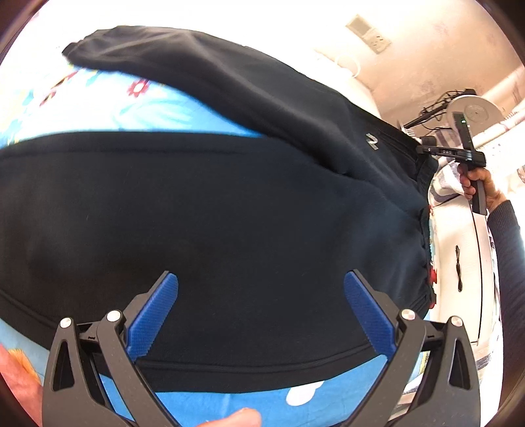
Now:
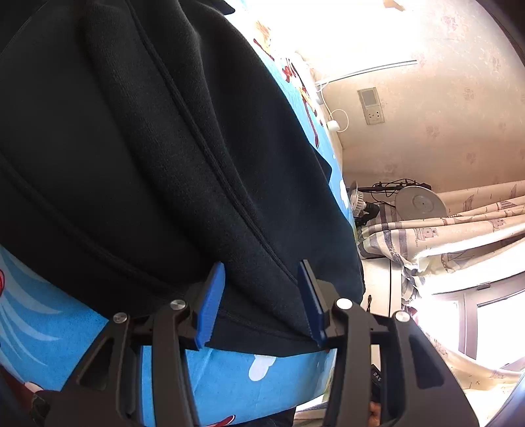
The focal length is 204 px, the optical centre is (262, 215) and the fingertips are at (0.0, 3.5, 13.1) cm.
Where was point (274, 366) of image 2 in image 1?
[324, 386]
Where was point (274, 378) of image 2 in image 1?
[327, 396]
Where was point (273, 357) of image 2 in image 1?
[319, 382]
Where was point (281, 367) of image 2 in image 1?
[335, 384]
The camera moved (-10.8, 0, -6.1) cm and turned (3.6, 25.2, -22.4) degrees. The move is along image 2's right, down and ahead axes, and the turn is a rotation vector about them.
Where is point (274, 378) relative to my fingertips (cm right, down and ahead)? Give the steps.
Match in image 1: (327, 396)
Lens distortion: too large to triangulate
Depth by eye: about 19.2 cm
Right of the camera: about 1.4 cm
Down from the camera: about 20.1 cm
Offset = (right, down, depth) - fingertips = (1.4, 20.1, 19.2) - (0.0, 3.5, 13.1) = (1.4, 16.6, 6.1) cm
Between the fingers? no
